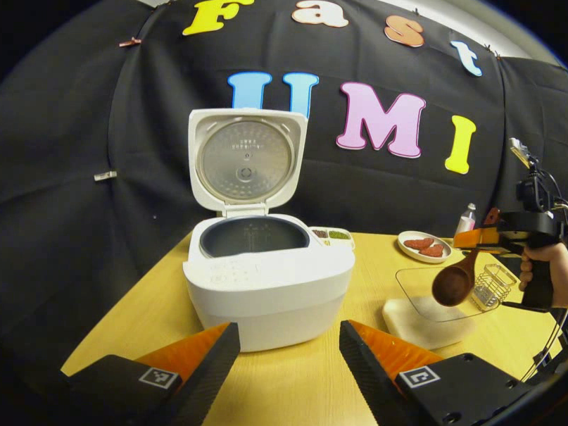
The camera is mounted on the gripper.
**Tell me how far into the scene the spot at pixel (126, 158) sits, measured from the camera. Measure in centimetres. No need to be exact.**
About 71 centimetres.

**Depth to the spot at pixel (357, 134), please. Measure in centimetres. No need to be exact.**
Looks like 74 centimetres.

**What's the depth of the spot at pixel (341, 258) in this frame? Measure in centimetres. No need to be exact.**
27 centimetres from the camera.

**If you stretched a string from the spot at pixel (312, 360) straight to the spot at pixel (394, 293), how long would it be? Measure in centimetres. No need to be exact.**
~27 centimetres

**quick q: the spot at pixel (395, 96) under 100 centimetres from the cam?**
Yes

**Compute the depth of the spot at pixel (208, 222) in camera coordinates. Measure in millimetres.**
Roughly 455 millimetres from the viewpoint.

